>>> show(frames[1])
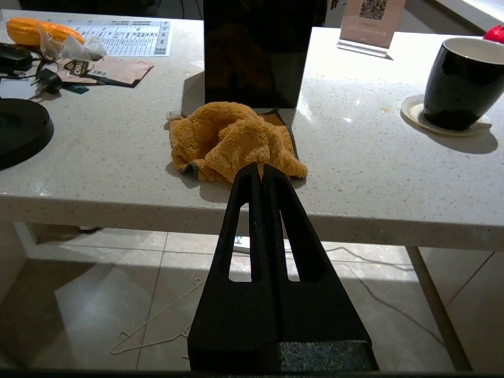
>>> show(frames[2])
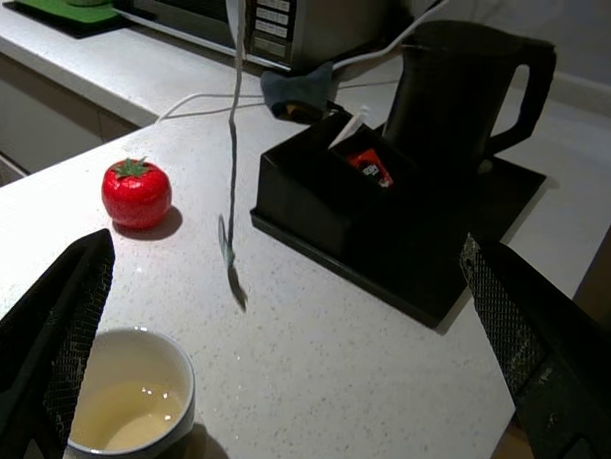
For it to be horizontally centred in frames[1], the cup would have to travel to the left.
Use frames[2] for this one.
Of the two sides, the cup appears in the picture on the left.
